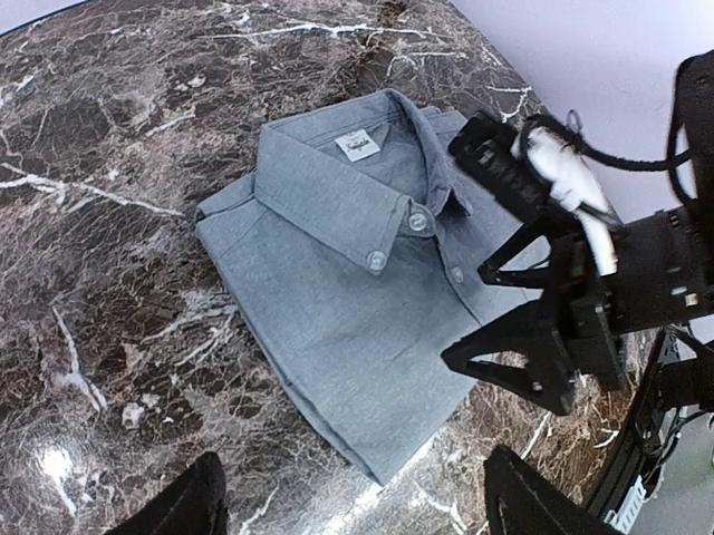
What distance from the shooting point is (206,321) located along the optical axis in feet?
0.742

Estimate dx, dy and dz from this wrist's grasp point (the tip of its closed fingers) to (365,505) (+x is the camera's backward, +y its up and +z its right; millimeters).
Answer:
(-131, -104, 10)

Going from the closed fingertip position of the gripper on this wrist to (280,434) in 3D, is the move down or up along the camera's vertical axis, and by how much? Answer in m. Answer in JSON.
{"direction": "down", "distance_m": 0.048}

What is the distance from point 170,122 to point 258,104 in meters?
0.075

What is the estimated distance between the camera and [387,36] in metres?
0.390

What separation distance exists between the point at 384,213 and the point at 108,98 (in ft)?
0.771

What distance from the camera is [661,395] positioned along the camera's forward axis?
366 millimetres

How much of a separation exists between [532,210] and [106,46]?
357 mm

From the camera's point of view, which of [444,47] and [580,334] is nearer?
[580,334]

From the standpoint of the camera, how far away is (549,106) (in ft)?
1.774

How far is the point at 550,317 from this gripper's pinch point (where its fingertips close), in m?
0.103

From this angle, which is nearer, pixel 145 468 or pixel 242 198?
pixel 145 468

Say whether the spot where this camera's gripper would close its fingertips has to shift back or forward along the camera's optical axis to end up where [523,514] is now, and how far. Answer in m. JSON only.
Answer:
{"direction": "back", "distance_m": 0.025}

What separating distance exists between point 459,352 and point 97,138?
28.5 centimetres

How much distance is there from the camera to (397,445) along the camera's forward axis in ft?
0.731

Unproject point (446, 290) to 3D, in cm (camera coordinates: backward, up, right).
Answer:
(-26.4, -1.5, 7.0)

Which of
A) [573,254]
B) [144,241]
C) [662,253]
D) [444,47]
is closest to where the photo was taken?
[662,253]

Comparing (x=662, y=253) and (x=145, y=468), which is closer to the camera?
(x=662, y=253)

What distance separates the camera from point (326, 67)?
0.334 metres

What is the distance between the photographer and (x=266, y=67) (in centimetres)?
30.8

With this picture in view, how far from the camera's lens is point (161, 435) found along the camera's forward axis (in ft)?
0.634

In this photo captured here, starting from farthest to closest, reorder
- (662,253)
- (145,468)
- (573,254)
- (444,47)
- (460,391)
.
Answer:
(444,47) → (460,391) → (145,468) → (573,254) → (662,253)

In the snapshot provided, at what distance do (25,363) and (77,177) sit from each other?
0.131 meters

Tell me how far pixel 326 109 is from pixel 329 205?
3.37 inches

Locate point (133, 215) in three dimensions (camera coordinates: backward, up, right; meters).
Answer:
(-0.227, 0.036, -0.143)

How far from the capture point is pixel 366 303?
0.802 feet

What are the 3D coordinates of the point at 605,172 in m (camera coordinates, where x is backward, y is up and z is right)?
(-0.514, 0.158, 0.420)
